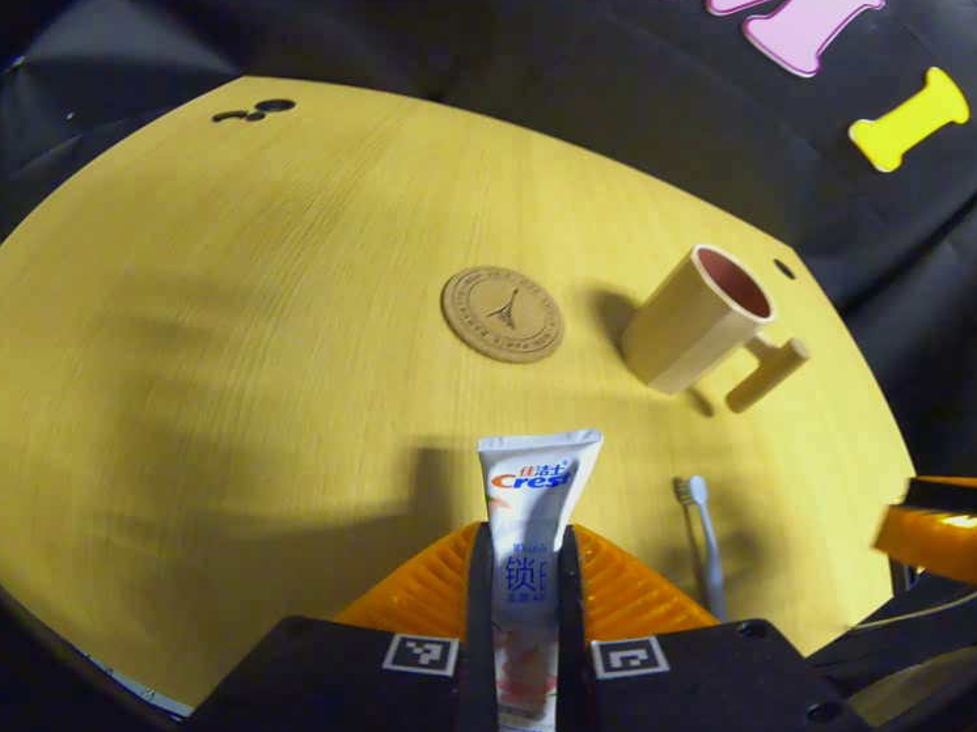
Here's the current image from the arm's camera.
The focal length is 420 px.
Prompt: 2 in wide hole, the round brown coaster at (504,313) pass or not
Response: no

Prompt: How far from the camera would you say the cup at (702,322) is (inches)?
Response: 9.9 in

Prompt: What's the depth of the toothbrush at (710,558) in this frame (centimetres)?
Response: 21.7 cm

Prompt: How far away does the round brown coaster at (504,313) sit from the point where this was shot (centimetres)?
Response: 29.1 cm

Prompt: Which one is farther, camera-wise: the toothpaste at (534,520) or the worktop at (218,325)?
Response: the worktop

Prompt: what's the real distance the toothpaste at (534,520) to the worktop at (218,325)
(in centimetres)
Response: 20.6 cm

